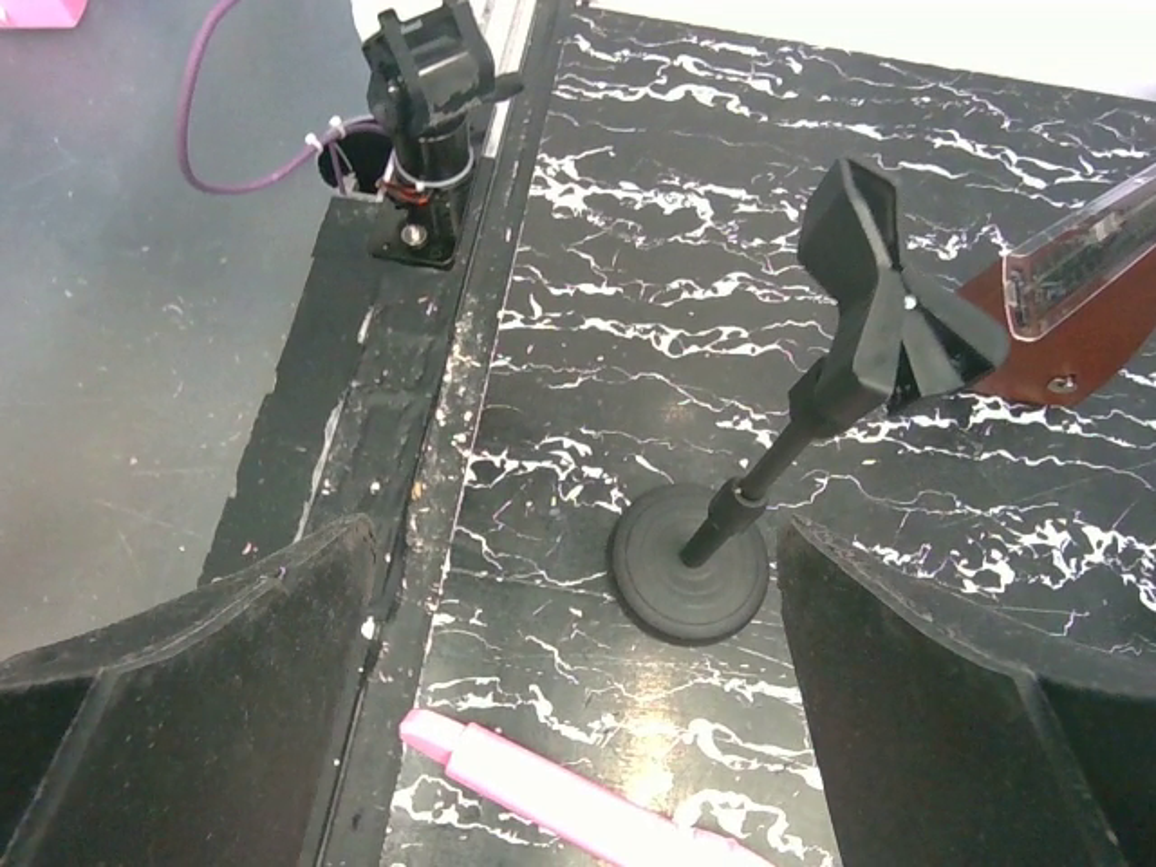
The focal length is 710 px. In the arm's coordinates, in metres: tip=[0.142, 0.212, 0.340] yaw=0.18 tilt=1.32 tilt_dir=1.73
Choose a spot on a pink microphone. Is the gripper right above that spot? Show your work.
Pink microphone: pixel (607, 826)
Going straight down, the gripper lands at: (530, 701)
Gap right in the picture ≈ 0.045 m
Gap up in the picture ≈ -0.067 m
Picture right, in the arm's axes = (cos(yaw), sin(yaw)) = (cos(0.18), sin(0.18)) = (0.984, 0.179)
Picture up, in the arm's axes = (-sin(yaw), cos(yaw)) = (-0.179, 0.984)
Move = gap right * picture right + gap up * picture up = 0.045 * (0.984, 0.179) + (-0.067) * (-0.179, 0.984) = (0.056, -0.058) m
Goal = tip + move = (0.142, 0.212) + (0.056, -0.058) = (0.198, 0.154) m
Distance to move = sqrt(0.056^2 + (-0.058)^2) = 0.081 m
Lined up (within 0.02 m)? 0.081 >= 0.02, so no
